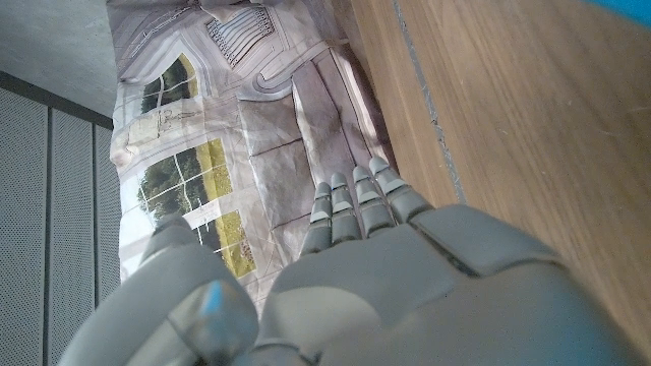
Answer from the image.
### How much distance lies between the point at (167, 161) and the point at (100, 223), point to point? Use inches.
Straight line: 40.9 in.

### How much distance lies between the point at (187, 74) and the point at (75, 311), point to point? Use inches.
Straight line: 47.4 in.

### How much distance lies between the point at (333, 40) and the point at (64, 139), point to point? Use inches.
Straight line: 57.8 in.

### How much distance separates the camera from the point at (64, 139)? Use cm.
The camera is 116.7 cm from the point at (64, 139).

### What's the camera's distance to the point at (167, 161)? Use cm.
Its depth is about 60.6 cm.

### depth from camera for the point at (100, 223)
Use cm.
Looks like 123.5 cm.

